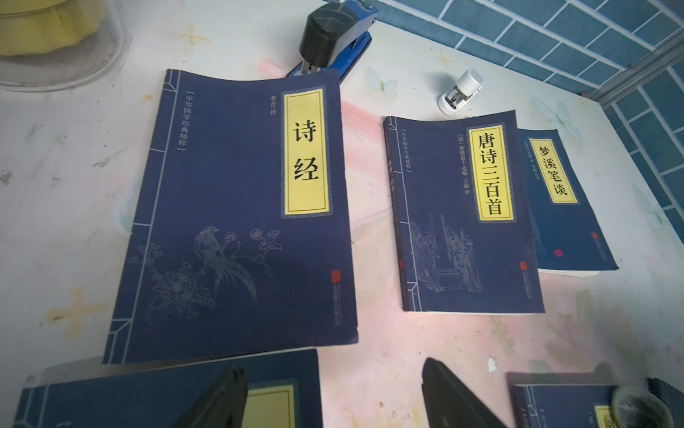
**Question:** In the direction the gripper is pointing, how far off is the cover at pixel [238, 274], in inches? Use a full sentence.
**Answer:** The forward distance from the fingertips along the tool axis to the cover at pixel [238, 274] is 2.2 inches.

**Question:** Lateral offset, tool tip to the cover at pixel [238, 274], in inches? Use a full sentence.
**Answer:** For the fingers to line up with the cover at pixel [238, 274], the hand should shift 2.3 inches to the left.

